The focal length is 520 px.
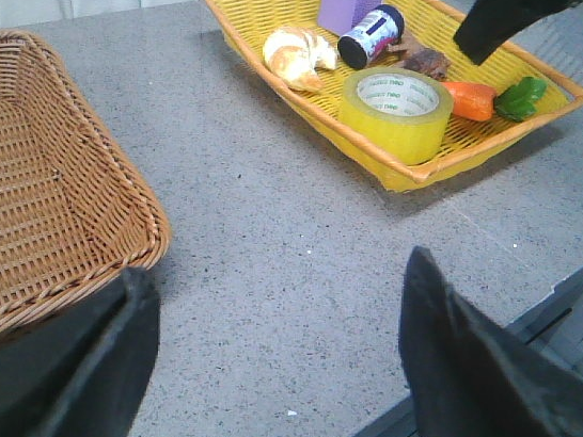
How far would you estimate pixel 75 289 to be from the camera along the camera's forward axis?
30.1 cm

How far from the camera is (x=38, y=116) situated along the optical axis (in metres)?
0.475

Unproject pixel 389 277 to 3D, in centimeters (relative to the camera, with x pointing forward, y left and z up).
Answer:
(41.9, -7.8, -4.7)

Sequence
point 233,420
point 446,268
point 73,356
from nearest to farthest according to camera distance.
point 73,356, point 233,420, point 446,268

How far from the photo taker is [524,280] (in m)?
0.431

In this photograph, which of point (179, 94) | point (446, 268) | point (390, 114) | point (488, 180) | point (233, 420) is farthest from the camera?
point (179, 94)

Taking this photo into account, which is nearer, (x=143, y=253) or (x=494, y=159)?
(x=143, y=253)

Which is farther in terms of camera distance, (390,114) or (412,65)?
(412,65)

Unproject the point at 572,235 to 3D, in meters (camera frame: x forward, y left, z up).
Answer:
(0.477, -0.254, -0.015)

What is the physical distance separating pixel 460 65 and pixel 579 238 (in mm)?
272

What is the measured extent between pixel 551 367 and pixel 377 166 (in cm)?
38.8

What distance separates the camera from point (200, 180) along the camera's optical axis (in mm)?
480

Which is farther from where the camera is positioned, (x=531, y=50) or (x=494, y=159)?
(x=531, y=50)

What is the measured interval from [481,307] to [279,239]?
166mm

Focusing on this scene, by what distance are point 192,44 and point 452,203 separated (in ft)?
1.282

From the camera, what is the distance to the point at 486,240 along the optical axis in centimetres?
46.2

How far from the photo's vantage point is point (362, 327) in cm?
38.2

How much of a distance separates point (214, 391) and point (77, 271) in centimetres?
13.2

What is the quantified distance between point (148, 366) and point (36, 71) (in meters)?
0.461

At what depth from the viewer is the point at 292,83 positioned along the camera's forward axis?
0.575 m

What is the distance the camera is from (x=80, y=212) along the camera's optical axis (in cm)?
41.0

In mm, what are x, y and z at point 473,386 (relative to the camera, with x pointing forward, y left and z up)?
(84, -29, -26)

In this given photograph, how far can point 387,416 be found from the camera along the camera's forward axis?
34.1 cm
